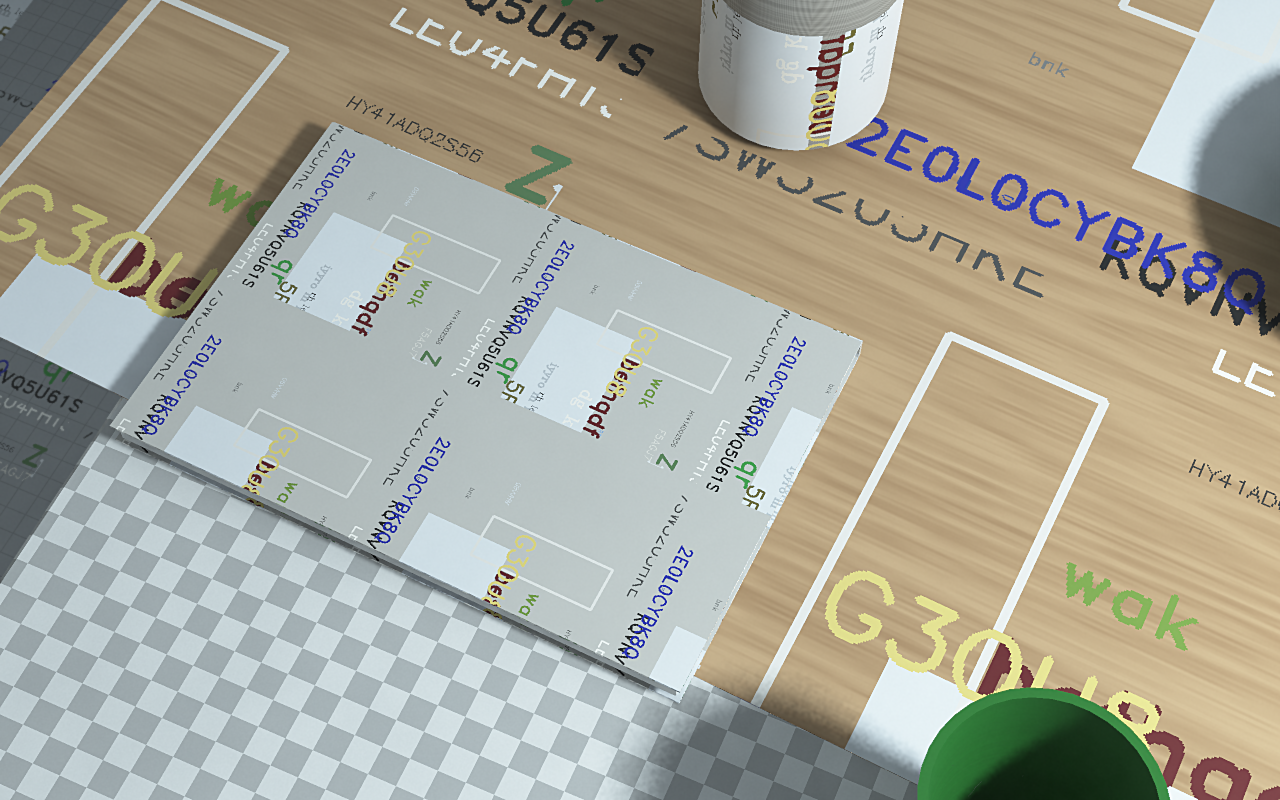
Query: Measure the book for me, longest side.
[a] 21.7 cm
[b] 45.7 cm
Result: [a]
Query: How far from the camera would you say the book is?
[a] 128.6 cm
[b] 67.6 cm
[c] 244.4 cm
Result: [b]
